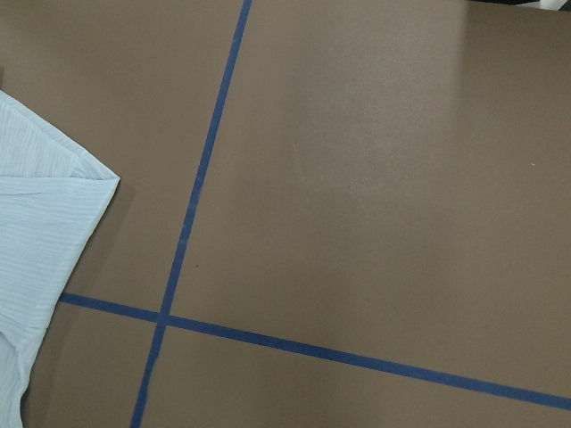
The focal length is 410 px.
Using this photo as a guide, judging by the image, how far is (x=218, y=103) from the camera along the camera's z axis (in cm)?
45.8

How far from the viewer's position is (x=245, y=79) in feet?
1.515

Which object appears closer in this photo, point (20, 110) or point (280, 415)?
point (280, 415)

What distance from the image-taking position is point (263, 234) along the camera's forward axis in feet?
1.373

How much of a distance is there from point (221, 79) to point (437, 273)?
30.9 cm

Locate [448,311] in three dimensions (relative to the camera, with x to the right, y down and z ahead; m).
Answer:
(0.151, 0.092, 0.385)

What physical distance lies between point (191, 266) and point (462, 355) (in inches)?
10.65

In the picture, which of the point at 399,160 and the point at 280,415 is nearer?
the point at 280,415

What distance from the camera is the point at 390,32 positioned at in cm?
45.9

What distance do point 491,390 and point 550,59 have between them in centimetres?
34.2

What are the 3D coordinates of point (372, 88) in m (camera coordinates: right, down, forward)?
(0.093, -0.134, 0.445)

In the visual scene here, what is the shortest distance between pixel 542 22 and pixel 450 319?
33.6cm

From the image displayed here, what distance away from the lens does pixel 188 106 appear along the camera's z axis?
46.1cm

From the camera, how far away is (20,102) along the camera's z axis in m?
0.483

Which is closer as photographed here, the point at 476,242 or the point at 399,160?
the point at 476,242

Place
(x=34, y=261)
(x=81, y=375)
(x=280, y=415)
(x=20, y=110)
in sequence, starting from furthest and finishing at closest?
(x=20, y=110) > (x=34, y=261) > (x=81, y=375) > (x=280, y=415)

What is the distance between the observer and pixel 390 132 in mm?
432

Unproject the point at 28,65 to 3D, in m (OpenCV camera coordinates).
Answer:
(-0.310, -0.177, 0.494)

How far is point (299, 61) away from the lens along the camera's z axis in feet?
1.513

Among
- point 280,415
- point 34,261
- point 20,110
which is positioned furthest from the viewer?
point 20,110

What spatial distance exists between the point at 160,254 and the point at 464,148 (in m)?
0.329

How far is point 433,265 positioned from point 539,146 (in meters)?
0.164

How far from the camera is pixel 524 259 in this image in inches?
15.35
